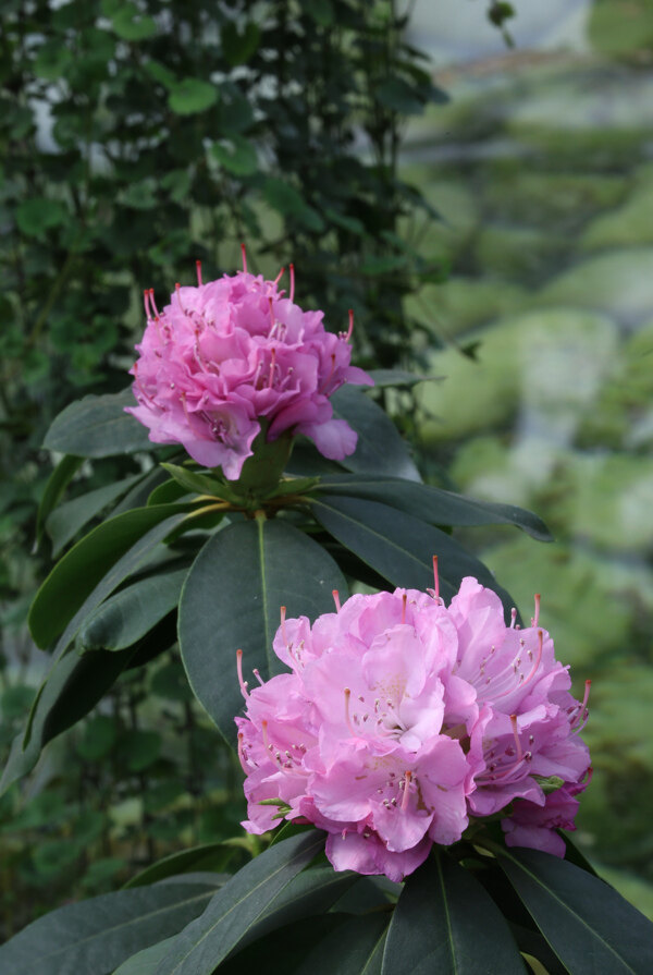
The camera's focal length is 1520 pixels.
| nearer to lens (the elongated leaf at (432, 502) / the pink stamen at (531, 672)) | The pink stamen |
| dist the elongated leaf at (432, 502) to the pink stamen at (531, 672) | 0.21 m |
